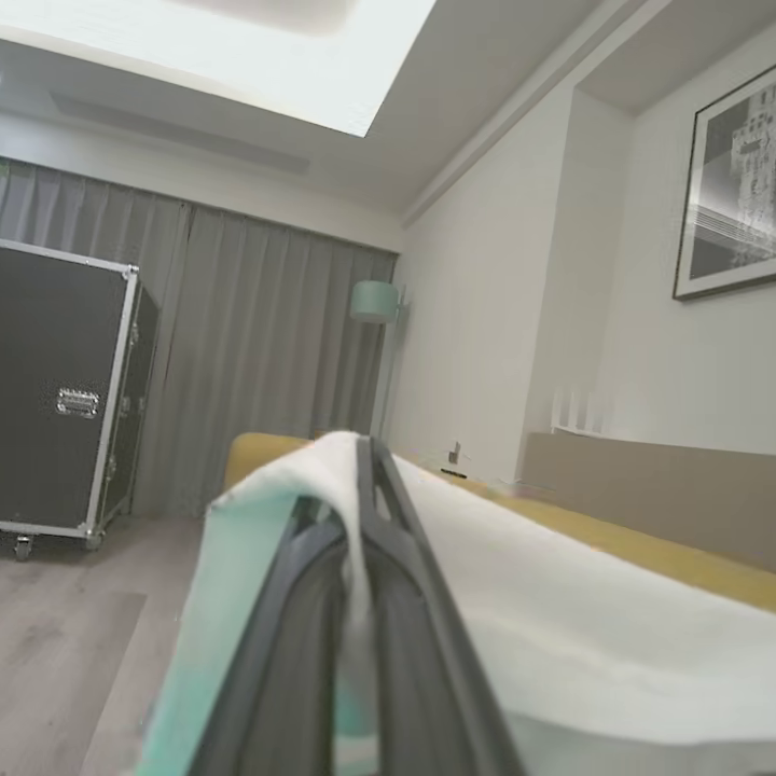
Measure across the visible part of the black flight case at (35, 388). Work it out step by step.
Real size ~ 118.2 cm
Edge pixels: (8, 533), (61, 252)
Size in the image = sqrt((61 - 8)**2 + (533 - 252)**2) = 286 px
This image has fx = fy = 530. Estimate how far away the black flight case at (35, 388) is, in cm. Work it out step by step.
Distance = focal length * real size / size in the image = 530 * 118.2 / 286 = 219.0 cm
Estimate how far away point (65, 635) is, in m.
1.626
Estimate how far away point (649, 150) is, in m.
1.850
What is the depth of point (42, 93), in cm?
292.3
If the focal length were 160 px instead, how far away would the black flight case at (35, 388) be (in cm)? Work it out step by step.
Distance = focal length * real size / size in the image = 160 * 118.2 / 286 = 66.1 cm
